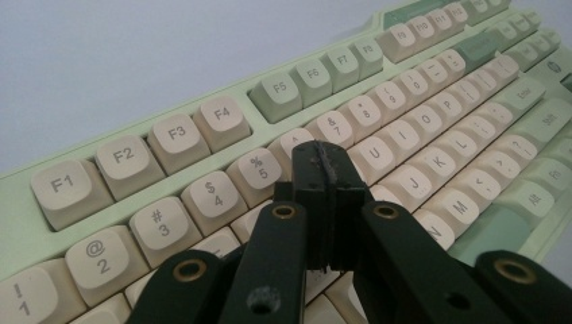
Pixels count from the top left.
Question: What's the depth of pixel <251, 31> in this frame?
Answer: 0.204 metres

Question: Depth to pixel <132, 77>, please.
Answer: 0.165 metres

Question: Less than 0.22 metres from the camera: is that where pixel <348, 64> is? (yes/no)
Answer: yes

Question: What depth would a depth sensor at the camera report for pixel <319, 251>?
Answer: 0.074 metres

